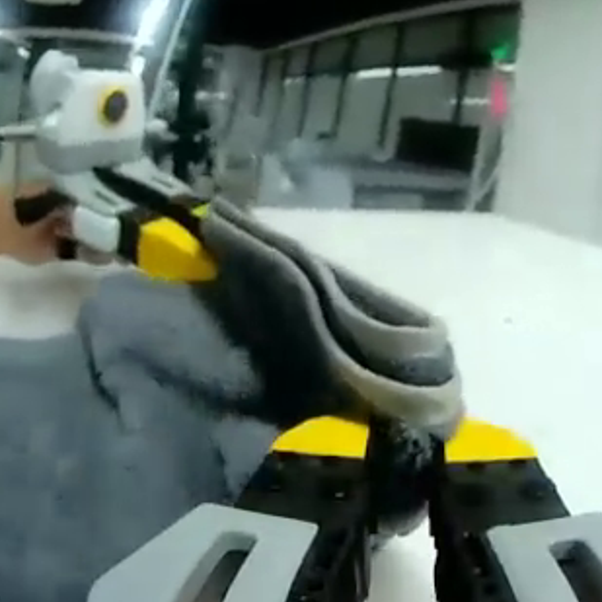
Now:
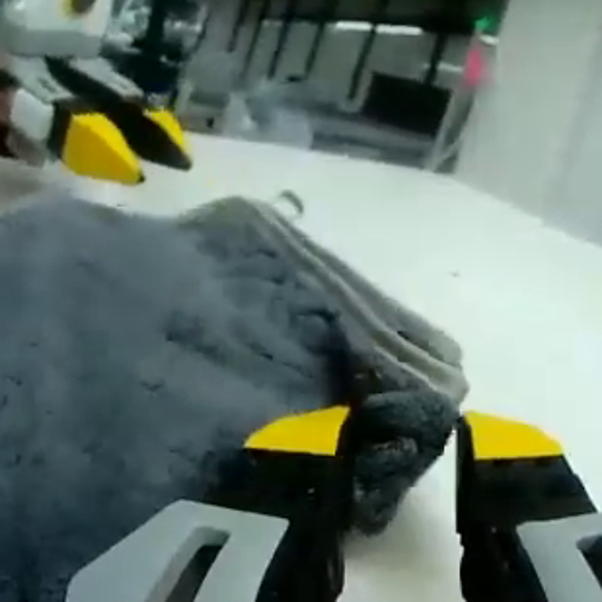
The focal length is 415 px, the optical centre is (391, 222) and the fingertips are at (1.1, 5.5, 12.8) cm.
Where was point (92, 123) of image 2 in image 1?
[162, 231]
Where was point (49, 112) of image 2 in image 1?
[114, 224]
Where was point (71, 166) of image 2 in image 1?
[146, 270]
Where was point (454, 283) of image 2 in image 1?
[508, 328]
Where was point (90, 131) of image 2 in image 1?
[162, 239]
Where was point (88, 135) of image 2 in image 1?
[161, 243]
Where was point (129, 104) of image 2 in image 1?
[178, 204]
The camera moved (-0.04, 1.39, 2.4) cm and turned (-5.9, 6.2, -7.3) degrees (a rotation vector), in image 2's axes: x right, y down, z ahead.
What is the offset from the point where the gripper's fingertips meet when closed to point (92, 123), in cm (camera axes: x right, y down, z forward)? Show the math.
Same point in image 1: (162, 231)
Lens distortion: too large to triangulate
Depth ≈ 15.9 cm
Right of the camera ≈ -14.6 cm
Down from the camera ≈ -4.8 cm
Offset = (right, down, depth) - fingertips = (-14.6, -4.8, 15.9) - (1.1, 5.5, 12.8) = (-15.7, -10.3, 3.1) cm
Between the fingers? no
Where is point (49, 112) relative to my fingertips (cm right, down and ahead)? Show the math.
Same point in image 1: (114, 224)
Lens distortion: too large to triangulate
Depth ≈ 15.3 cm
Right of the camera ≈ -17.6 cm
Down from the camera ≈ -5.7 cm
Offset = (right, down, depth) - fingertips = (-17.6, -5.7, 15.3) - (1.1, 5.5, 12.8) = (-18.7, -11.2, 2.5) cm
Between the fingers? no
